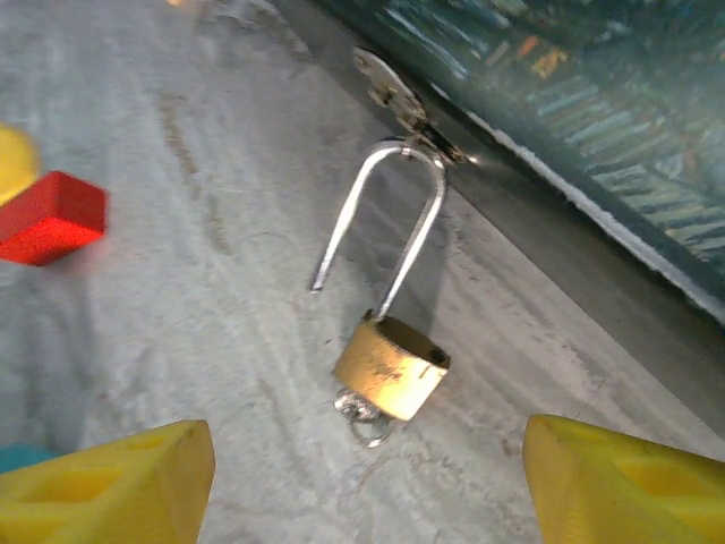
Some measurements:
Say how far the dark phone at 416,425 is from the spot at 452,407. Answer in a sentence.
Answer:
This image doesn't seem to have a dark phone in it.
Find the red block. Give the pixel, then the depth in centimeters.
Answer:
52,214, 21.9 cm
What distance is the small brass padlock from the camera at? Tell me briefly.
Answer:
Close to 13.3 cm.
